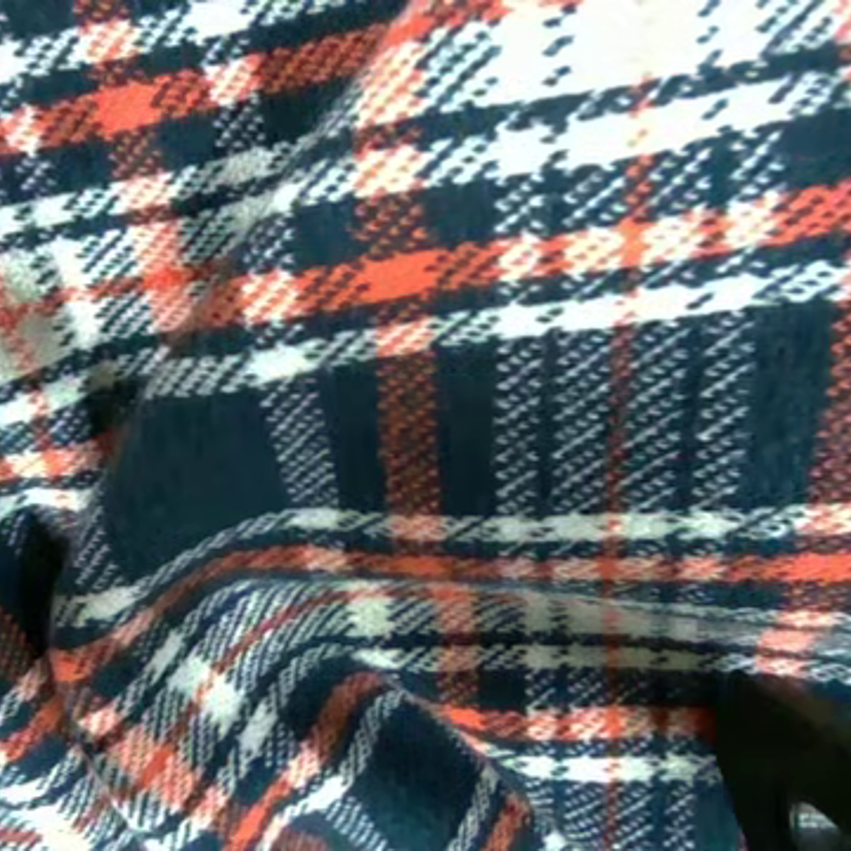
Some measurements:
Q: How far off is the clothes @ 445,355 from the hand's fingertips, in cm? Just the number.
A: 4.6
